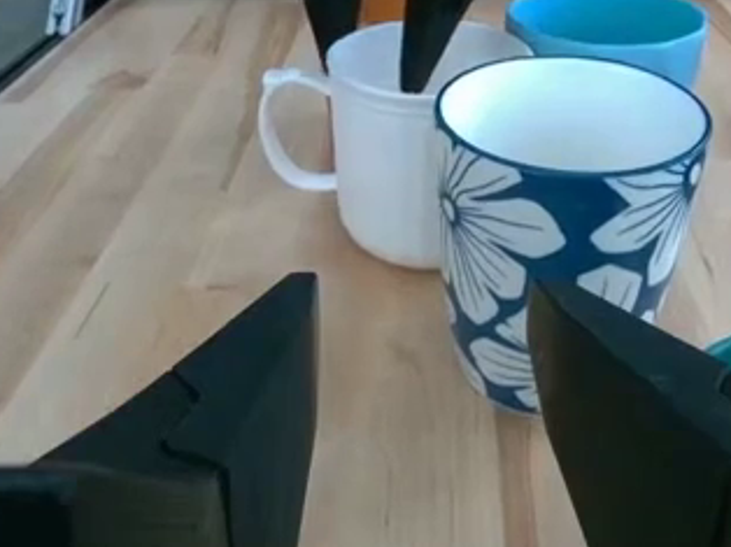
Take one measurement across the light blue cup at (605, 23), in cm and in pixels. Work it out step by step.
Actual size ~ 8.8 cm
Edge pixels: (507, 2), (705, 45)
Size in pixels = sqrt((705 - 507)**2 + (45 - 2)**2) = 203 px
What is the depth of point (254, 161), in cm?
42.8
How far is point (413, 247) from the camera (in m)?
0.325
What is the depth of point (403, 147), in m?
0.294
